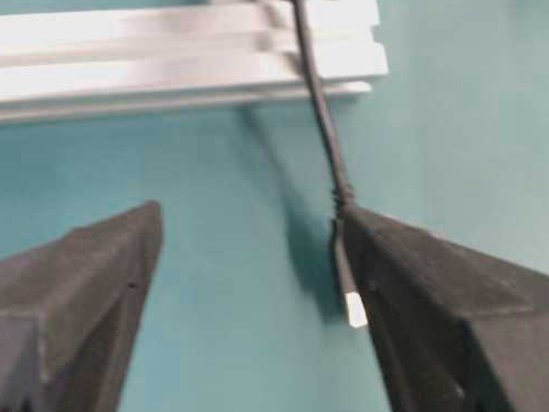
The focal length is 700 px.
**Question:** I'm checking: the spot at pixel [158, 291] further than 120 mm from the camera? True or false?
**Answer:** true

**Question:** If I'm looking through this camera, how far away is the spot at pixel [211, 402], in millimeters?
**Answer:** Approximately 256 mm.

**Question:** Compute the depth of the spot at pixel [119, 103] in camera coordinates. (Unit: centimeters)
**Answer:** 25.4 cm or so.

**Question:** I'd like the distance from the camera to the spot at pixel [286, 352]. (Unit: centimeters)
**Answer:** Close to 26.5 cm.

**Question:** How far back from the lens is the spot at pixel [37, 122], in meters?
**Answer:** I'd estimate 0.258 m.

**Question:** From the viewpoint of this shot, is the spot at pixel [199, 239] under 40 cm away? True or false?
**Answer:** true

